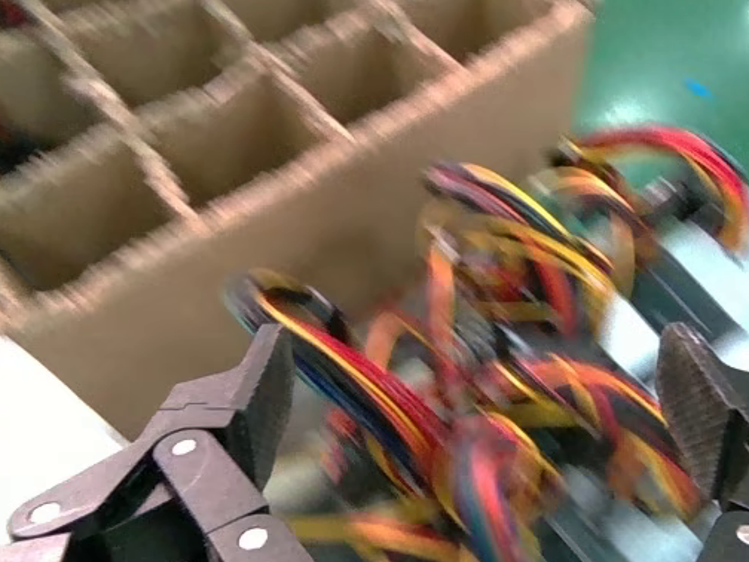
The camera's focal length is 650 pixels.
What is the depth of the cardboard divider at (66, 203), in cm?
40.8
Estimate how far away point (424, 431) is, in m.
0.255
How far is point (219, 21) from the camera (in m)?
0.423
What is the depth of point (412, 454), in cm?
25.3
